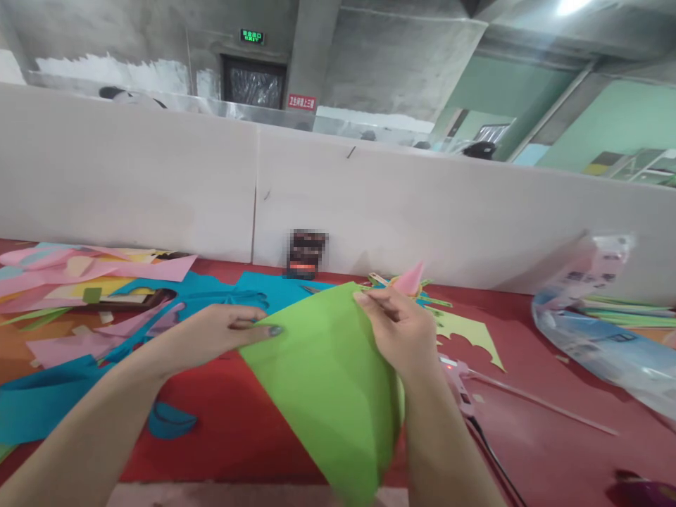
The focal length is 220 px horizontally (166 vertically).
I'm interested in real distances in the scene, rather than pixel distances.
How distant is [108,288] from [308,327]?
0.424 m

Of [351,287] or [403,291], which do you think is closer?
[351,287]

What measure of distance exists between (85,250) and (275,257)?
0.447m

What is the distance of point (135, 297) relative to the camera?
0.365 metres

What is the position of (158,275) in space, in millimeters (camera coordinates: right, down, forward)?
(-377, 64, 410)

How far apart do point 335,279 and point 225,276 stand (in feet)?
1.006

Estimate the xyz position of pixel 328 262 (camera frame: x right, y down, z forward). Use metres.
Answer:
(-0.027, 0.032, 0.593)

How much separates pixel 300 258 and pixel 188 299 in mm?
276

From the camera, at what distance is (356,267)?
24.51 inches

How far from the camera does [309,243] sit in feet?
1.768

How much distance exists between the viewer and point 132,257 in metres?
0.447

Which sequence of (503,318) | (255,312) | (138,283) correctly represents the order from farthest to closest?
1. (503,318)
2. (138,283)
3. (255,312)

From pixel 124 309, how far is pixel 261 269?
305 mm

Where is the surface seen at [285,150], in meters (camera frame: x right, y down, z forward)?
(-0.094, -0.241, 0.380)

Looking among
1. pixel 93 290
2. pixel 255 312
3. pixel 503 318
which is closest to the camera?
pixel 255 312

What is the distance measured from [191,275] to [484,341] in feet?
2.209

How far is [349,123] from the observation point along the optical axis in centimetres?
245.8

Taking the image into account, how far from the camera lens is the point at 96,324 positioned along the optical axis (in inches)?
12.50

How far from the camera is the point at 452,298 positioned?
66.7 centimetres

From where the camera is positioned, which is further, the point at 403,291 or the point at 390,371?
the point at 403,291

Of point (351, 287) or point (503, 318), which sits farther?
point (503, 318)

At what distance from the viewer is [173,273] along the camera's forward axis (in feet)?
1.415

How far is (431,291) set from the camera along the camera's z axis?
0.679 meters
